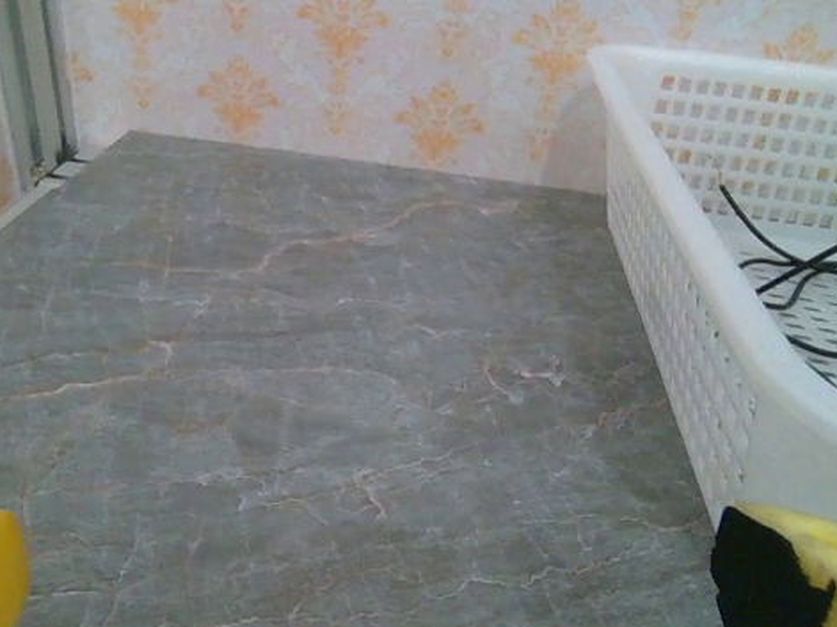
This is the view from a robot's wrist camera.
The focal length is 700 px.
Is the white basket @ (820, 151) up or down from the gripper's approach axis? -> It's down.
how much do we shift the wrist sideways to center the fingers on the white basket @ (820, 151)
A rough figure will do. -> 27 centimetres to the right.
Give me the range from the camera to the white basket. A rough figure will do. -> Depth: 42 centimetres.
